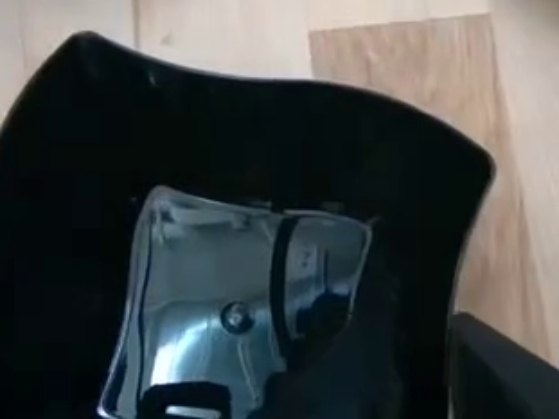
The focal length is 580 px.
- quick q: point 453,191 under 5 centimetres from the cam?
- no
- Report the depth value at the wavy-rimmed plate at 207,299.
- 12.9 centimetres
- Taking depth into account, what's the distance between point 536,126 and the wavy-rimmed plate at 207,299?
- 8.8 centimetres
